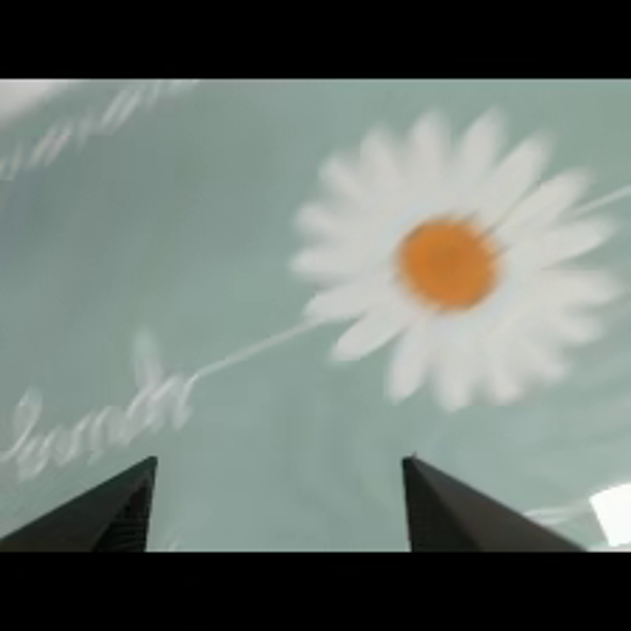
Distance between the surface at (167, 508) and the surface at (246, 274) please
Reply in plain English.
About 0.114 meters.
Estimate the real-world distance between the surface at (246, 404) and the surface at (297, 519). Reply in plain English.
It comes to 0.057 meters.
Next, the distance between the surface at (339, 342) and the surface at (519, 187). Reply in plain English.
Roughly 0.092 meters.
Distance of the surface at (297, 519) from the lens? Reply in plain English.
Roughly 0.288 meters from the viewpoint.
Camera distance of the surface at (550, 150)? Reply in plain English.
About 0.245 meters.
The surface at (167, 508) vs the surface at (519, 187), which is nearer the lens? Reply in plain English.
The surface at (519, 187) sits closer.
